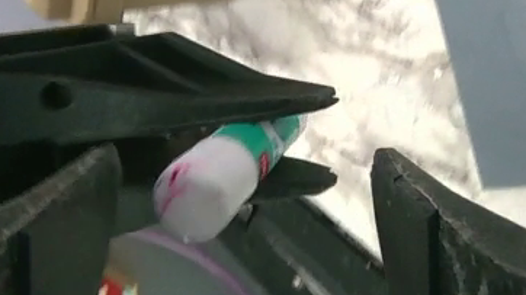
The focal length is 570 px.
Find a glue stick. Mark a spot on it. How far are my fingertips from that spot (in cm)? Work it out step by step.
Where the fingertips would meet: at (246, 160), depth ≈ 14.9 cm
Glue stick: at (204, 186), depth ≈ 13.8 cm
Ahead = object depth - fingertip depth = 13.8 - 14.9 = -1.1 cm
Right of the fingertips ≈ -1.0 cm
Down from the fingertips ≈ 0.5 cm
Straight-line distance = √(ahead² + right² + down²) = √((-1.1)² + (-1.0)² + 0.5²) = 1.6 cm
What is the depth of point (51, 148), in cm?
17.1
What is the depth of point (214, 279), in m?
0.704
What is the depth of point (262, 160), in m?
0.159
